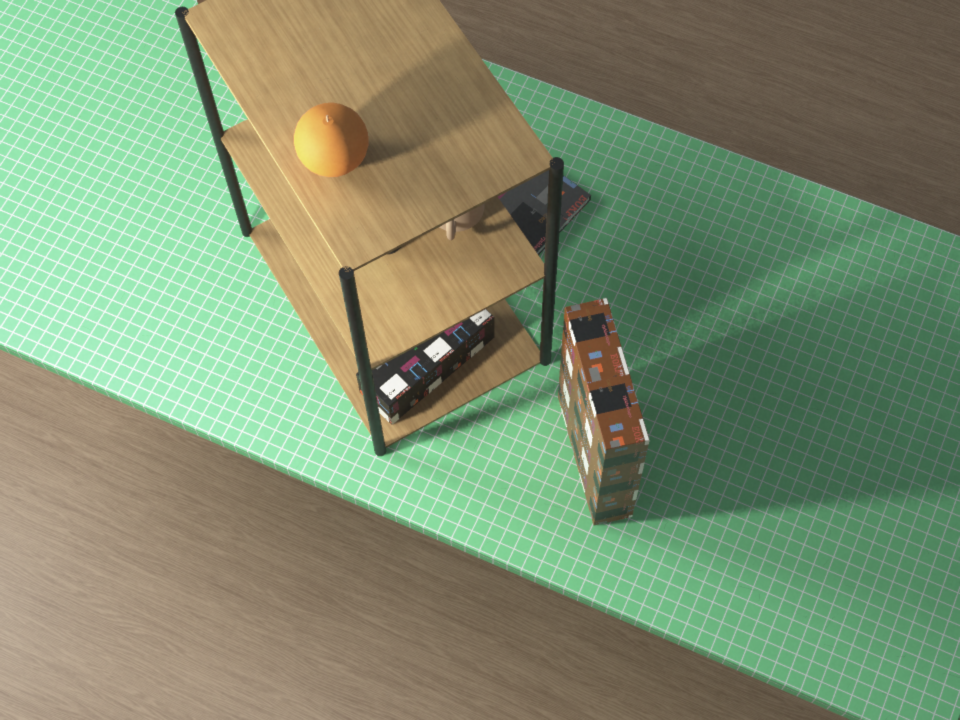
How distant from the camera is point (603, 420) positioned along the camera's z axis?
1.954 meters

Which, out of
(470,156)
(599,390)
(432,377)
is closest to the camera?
(470,156)

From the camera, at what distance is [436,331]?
79.72 inches

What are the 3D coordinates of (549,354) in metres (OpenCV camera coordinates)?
(0.100, -0.008, 2.272)

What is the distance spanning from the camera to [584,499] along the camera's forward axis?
221.7 centimetres

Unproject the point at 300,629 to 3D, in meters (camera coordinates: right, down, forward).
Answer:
(-0.350, 0.525, 3.077)

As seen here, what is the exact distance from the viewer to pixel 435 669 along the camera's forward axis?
3041 mm

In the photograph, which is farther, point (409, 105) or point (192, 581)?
point (192, 581)

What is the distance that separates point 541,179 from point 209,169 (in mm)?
516

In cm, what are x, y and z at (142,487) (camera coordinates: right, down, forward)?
(-68.5, 25.9, 320.5)

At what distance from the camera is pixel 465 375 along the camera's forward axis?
2.293 m

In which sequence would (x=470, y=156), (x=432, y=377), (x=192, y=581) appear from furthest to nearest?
(x=192, y=581)
(x=432, y=377)
(x=470, y=156)

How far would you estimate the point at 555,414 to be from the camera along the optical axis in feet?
7.452

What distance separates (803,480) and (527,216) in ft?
1.870

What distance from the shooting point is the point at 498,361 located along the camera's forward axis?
2.301 metres

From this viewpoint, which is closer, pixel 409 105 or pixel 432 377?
pixel 409 105

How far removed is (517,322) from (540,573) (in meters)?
0.383

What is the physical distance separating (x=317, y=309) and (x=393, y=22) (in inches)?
22.35

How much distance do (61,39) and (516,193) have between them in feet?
2.607

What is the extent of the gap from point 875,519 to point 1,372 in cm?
192.6

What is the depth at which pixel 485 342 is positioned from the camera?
90.67 inches

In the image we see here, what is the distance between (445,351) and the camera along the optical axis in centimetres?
223.4
